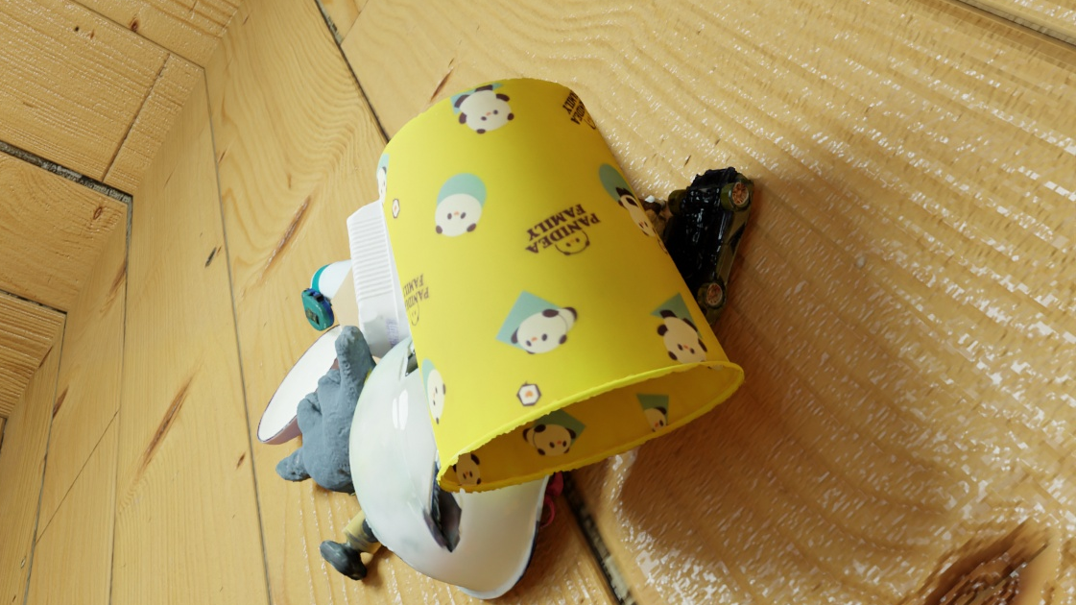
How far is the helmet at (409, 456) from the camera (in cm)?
82.0
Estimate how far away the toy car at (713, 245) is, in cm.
73.3
